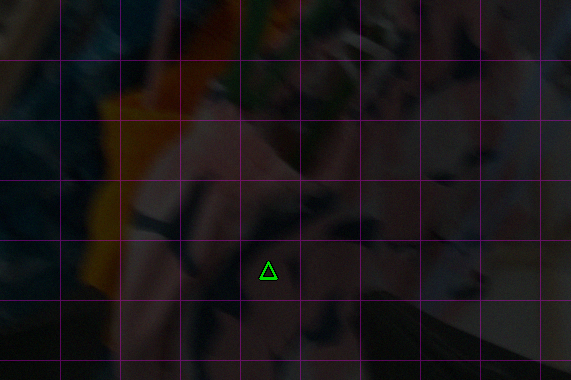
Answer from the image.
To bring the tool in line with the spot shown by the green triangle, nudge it right.
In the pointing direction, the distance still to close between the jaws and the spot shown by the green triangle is 0.062 m.
